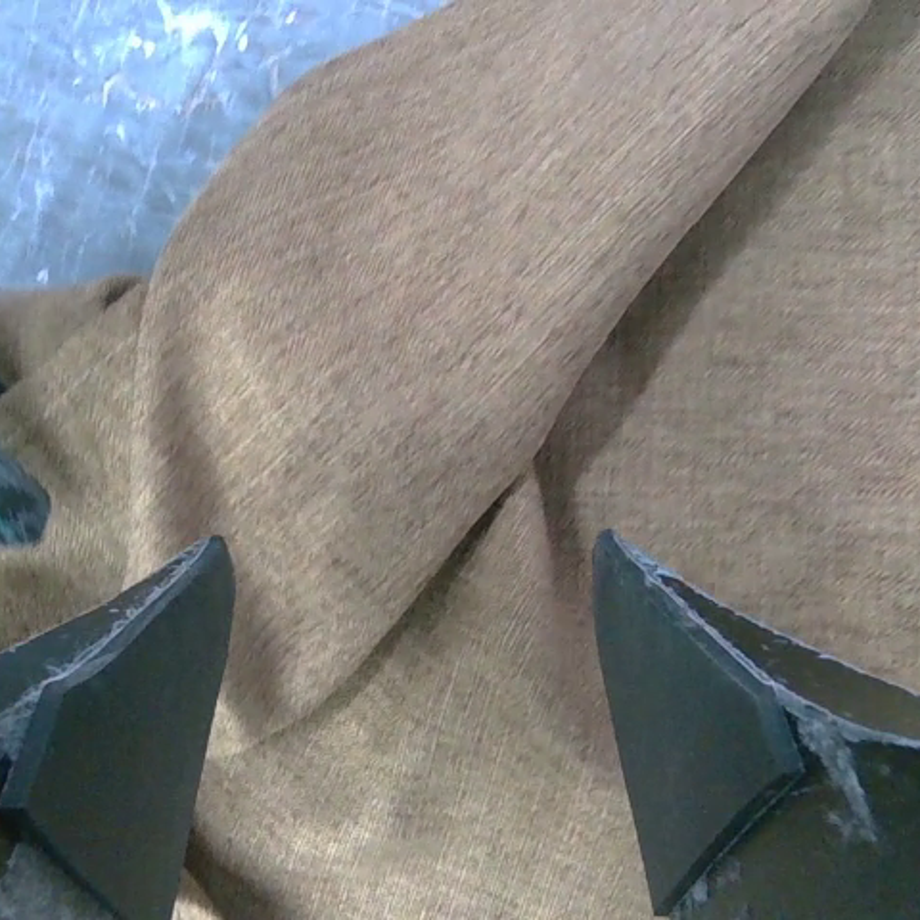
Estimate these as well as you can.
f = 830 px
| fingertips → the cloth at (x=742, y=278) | 4.1 inches |
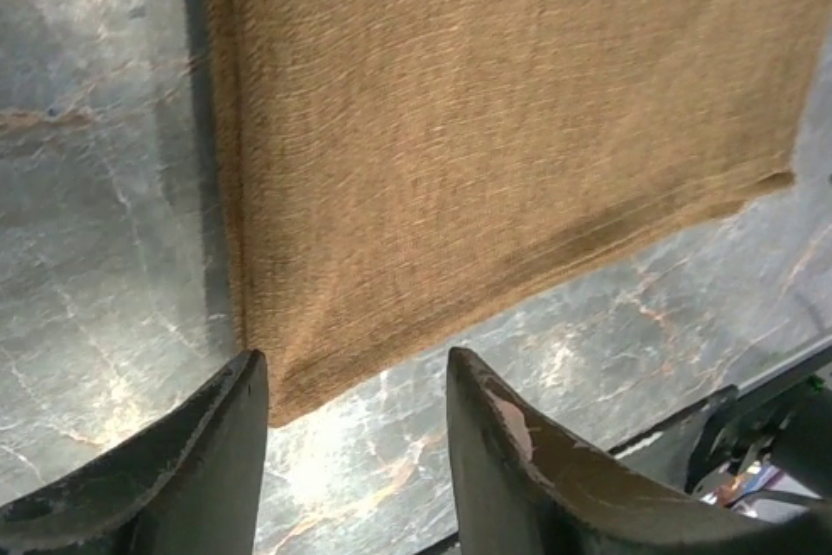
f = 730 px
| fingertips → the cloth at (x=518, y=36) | 3.6 inches |
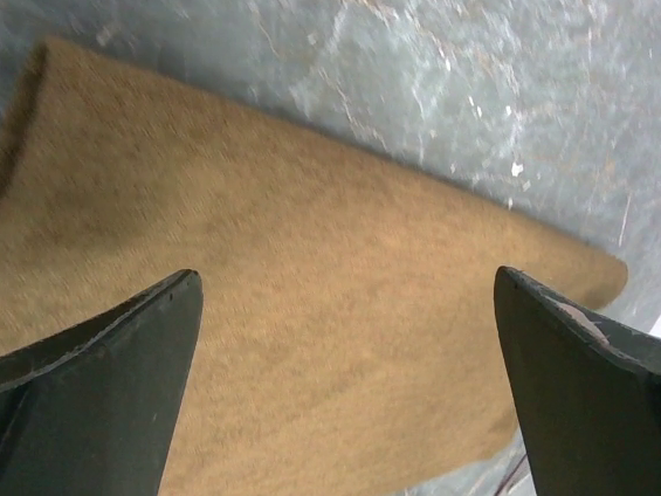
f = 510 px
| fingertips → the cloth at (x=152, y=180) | 2.9 inches |
